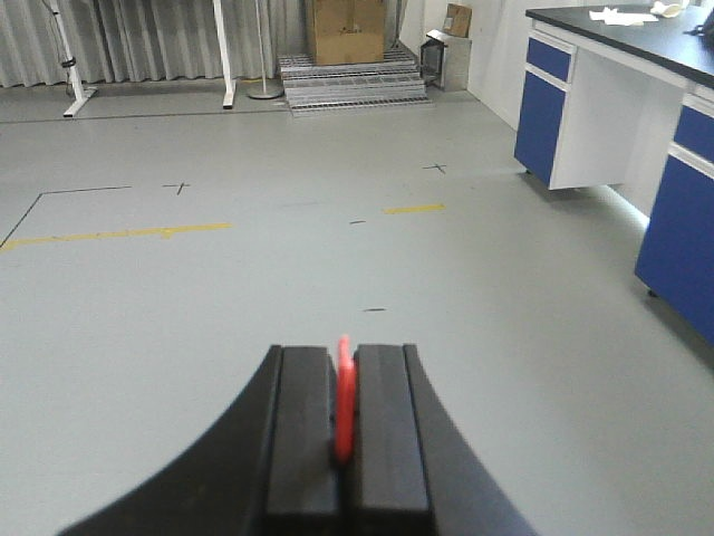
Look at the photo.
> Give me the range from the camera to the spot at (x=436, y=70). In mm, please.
4043 mm
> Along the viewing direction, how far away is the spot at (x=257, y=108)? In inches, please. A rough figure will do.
144 in
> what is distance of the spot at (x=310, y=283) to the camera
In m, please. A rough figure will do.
1.92 m
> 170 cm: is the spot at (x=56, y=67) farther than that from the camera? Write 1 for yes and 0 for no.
1
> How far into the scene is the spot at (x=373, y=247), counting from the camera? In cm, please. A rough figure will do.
211 cm
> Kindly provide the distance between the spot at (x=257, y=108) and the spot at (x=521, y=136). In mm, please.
1828 mm
